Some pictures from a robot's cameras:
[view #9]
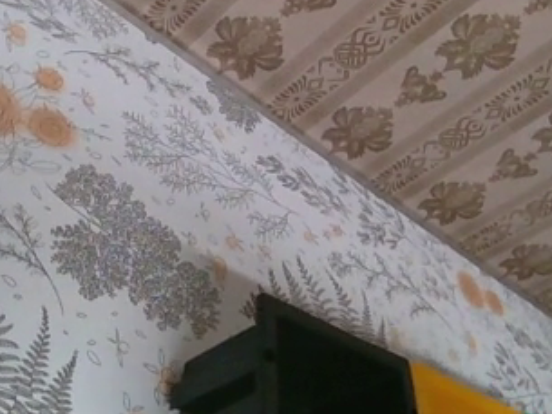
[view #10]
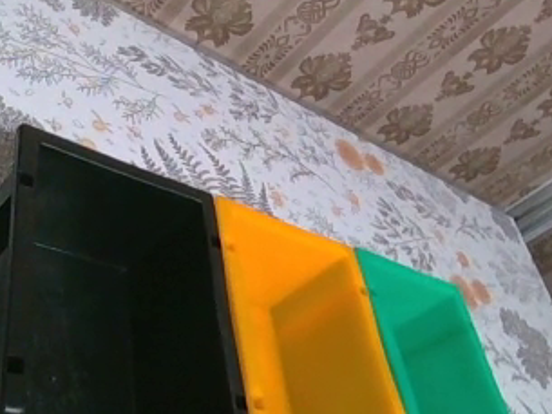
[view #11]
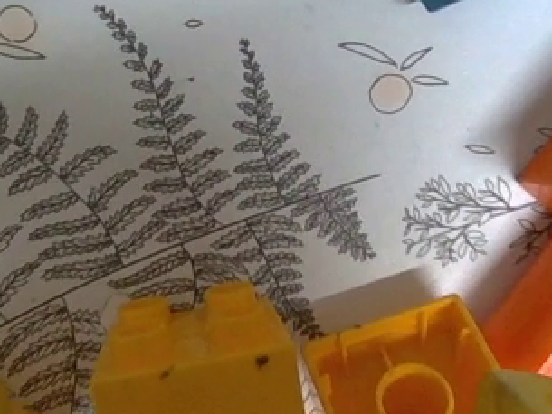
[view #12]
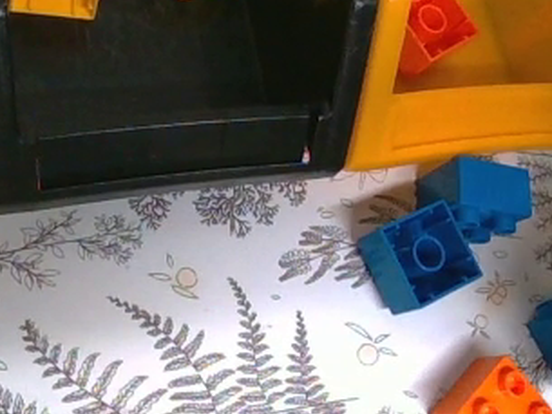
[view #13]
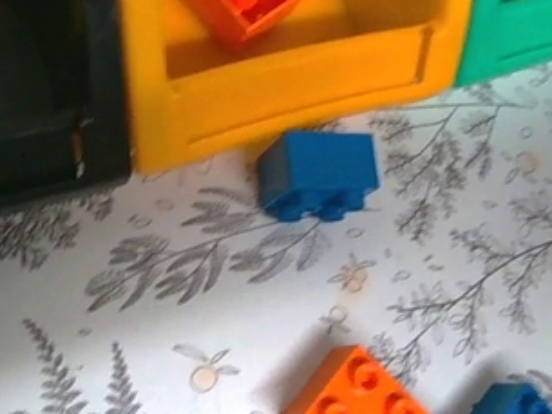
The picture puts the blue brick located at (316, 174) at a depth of 8.9 in.
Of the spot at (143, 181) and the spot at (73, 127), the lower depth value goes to the spot at (73, 127).
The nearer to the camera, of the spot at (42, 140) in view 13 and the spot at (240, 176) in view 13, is the spot at (42, 140) in view 13.
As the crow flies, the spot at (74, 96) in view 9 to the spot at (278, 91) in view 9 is 9.0 in.
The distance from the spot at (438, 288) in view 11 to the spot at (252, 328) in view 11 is 1.8 in.
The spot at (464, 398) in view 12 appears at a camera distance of 10.2 in.
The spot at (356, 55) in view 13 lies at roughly 9.0 in from the camera.
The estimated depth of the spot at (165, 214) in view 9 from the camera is 18.2 in.
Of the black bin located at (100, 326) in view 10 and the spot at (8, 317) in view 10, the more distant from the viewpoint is the black bin located at (100, 326) in view 10.
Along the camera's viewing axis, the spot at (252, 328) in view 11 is 4.6 in out.
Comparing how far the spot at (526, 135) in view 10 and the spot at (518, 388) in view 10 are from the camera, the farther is the spot at (526, 135) in view 10.
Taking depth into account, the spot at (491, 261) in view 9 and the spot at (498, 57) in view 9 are 11.3 in apart.
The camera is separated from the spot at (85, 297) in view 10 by 15.8 in.
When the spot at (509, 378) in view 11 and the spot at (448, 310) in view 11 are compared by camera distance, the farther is the spot at (448, 310) in view 11.
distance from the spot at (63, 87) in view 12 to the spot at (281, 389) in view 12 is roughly 5.3 in
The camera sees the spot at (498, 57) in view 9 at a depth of 23.8 in.
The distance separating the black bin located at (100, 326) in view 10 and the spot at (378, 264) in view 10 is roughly 7.7 in.
